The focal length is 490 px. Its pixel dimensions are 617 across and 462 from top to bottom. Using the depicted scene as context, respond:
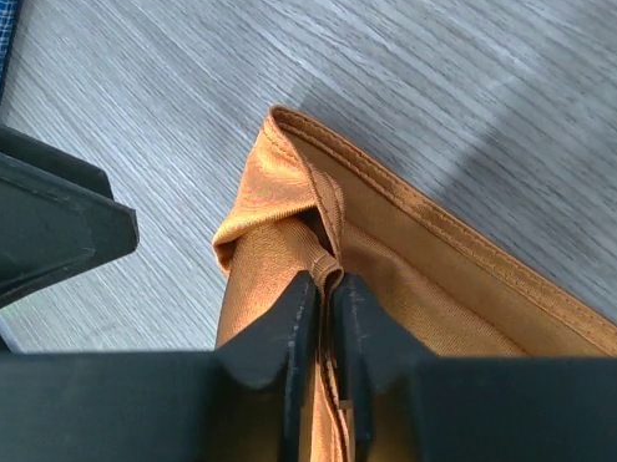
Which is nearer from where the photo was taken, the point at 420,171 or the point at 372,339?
the point at 372,339

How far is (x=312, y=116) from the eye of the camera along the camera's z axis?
0.549ft

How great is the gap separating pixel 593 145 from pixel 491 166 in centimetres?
2.7

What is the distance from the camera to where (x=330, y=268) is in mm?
131

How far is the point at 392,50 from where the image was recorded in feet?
0.482

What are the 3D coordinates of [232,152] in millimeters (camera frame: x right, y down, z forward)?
(-29, -30, 191)

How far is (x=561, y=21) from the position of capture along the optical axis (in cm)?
12.0

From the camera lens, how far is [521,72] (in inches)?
5.02

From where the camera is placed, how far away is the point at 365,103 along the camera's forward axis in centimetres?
15.5

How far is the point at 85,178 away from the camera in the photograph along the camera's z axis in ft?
0.515

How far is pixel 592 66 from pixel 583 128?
0.61 inches

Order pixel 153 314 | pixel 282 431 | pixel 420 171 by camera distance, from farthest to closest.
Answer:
pixel 153 314, pixel 420 171, pixel 282 431

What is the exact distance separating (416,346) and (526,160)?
72 mm

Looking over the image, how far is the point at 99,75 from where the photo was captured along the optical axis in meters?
0.228

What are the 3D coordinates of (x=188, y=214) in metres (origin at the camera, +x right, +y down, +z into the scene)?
(-0.051, -0.007, 0.211)

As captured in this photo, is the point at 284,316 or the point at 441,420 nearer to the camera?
the point at 441,420

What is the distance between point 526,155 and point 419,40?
0.046 m
